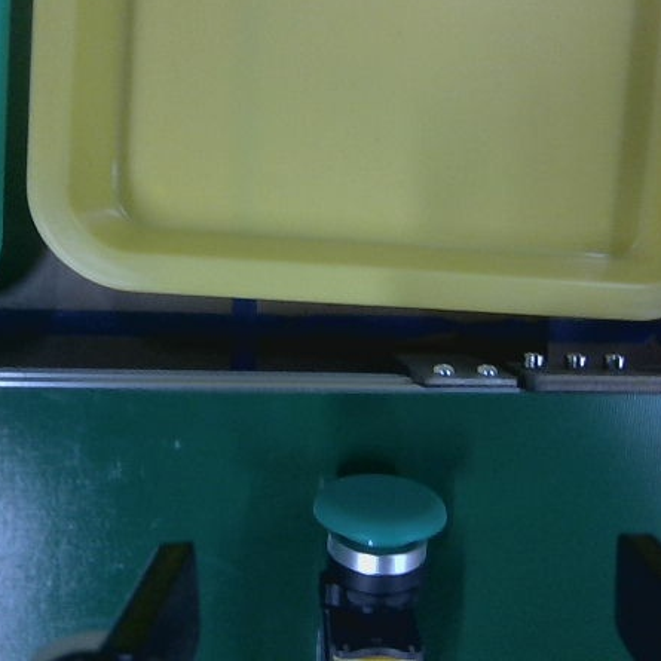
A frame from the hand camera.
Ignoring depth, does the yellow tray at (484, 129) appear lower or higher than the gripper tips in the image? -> higher
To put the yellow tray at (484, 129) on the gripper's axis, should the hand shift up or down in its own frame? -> up
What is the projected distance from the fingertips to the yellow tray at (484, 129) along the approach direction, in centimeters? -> about 13.5 centimeters
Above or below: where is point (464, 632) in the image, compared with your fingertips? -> below
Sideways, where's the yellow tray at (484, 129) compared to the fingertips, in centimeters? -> 4.2 centimeters to the right
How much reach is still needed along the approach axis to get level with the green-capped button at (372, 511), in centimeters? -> about 4.9 centimeters
